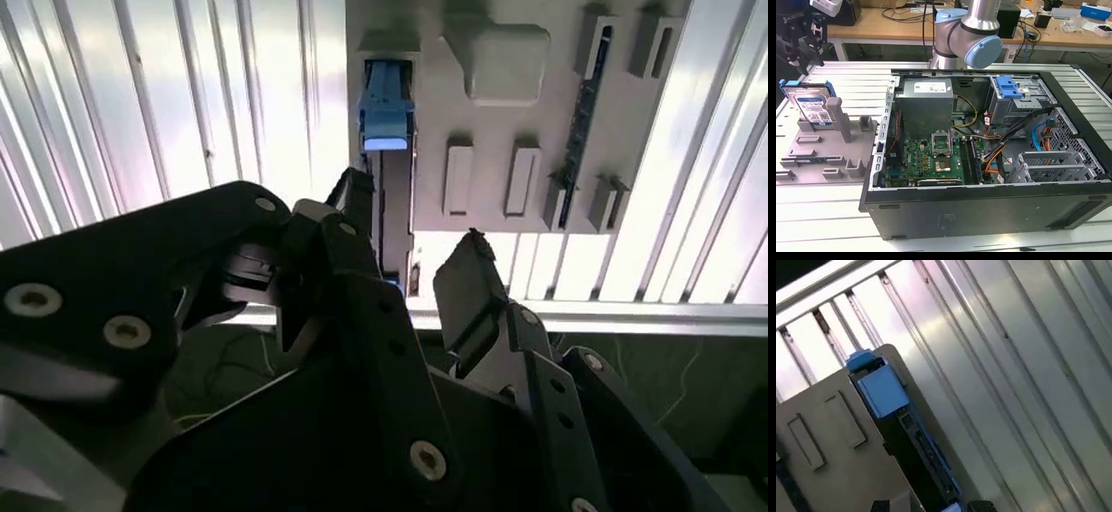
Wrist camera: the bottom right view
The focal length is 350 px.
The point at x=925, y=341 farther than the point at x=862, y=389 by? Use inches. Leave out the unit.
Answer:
7
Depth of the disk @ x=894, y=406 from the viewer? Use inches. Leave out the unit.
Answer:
8
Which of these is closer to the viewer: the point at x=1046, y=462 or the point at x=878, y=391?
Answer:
point at x=878, y=391
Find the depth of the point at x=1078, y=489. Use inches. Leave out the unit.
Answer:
15
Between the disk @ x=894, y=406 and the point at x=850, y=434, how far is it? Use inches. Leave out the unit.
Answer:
6
